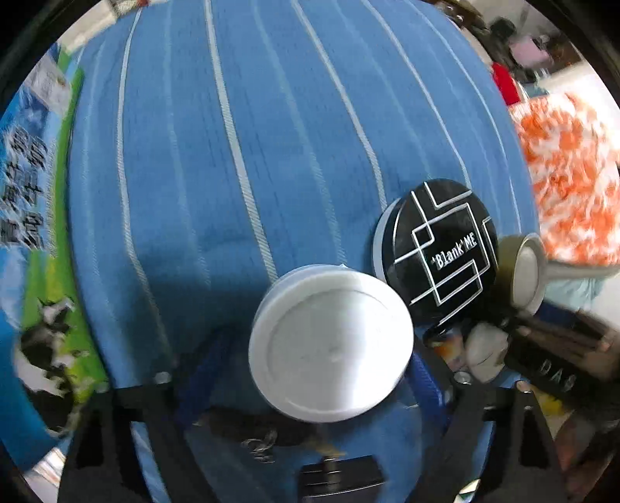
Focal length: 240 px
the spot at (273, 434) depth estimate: 12cm
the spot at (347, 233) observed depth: 13cm
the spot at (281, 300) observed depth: 8cm
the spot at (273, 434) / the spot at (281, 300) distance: 10cm
